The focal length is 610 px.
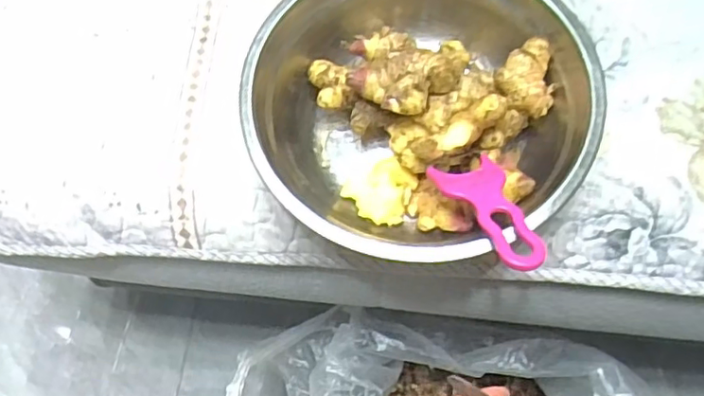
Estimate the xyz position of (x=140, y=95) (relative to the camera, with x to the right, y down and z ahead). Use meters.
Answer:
(-0.158, -0.077, 0.456)

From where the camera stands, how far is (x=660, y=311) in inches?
18.04

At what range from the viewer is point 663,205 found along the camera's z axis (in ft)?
1.352

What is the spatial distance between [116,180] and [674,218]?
387 mm

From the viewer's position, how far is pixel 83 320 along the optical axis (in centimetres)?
82.4

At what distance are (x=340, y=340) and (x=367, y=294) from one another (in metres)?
0.118

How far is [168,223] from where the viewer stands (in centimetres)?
44.1

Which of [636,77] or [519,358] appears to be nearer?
[636,77]

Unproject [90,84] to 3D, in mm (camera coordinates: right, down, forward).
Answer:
(-198, -86, 462)

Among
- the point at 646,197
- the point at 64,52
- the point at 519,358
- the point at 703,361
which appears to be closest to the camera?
the point at 646,197

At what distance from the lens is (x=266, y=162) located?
0.371m

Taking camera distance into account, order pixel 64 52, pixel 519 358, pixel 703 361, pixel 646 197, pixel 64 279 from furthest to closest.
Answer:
pixel 64 279 > pixel 703 361 > pixel 519 358 > pixel 64 52 > pixel 646 197

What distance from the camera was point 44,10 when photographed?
499mm

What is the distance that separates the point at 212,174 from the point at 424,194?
0.497 feet

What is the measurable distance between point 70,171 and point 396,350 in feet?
1.055

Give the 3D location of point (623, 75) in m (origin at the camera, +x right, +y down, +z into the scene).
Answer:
(0.199, -0.090, 0.448)

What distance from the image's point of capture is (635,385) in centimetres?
55.3

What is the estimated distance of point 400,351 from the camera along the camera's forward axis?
22.54 inches

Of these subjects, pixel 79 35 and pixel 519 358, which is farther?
pixel 519 358

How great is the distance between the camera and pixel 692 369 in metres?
0.761

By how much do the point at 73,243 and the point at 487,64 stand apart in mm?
332

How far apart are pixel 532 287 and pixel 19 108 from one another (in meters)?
0.402

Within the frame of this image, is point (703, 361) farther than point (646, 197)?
Yes
